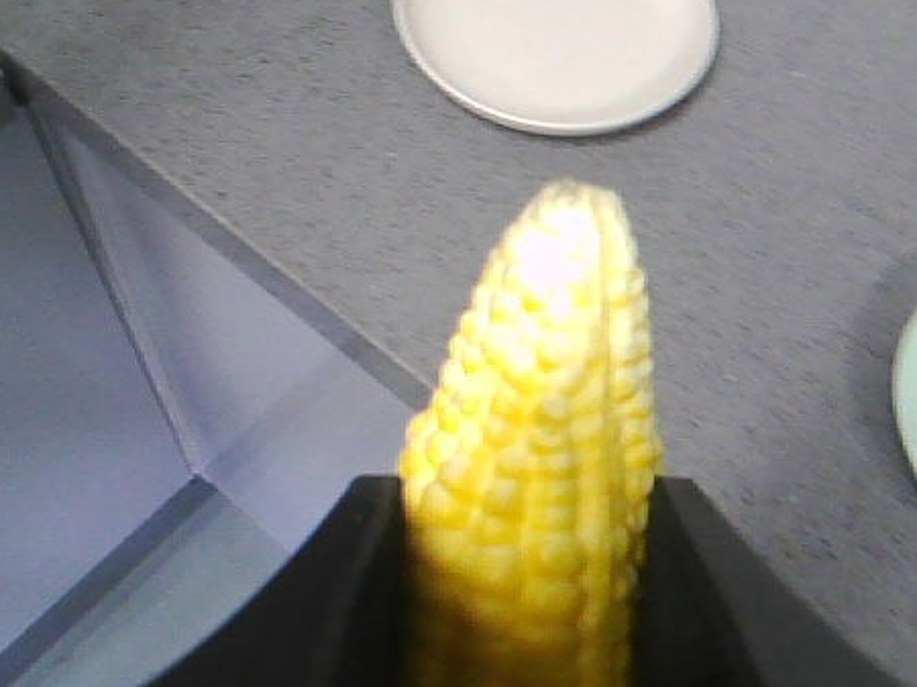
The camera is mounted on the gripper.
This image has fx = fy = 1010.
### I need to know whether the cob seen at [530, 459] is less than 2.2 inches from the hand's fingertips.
yes

